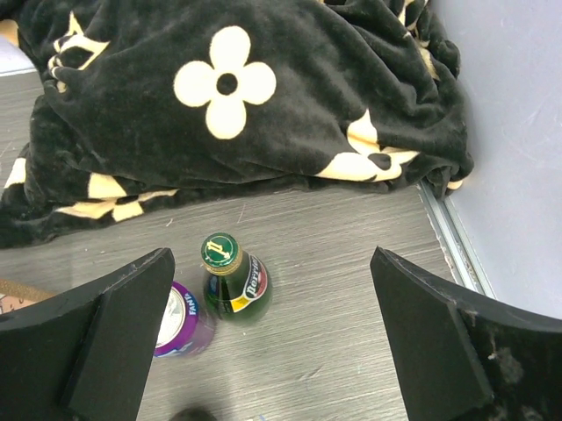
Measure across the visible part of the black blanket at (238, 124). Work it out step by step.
Real span ≈ 51.5 cm
Opposite edges: (30, 124), (464, 124)
Apparent span = 464 − 30 = 434 px
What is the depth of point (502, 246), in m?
0.419
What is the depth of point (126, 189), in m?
0.424
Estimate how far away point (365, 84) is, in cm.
41.7
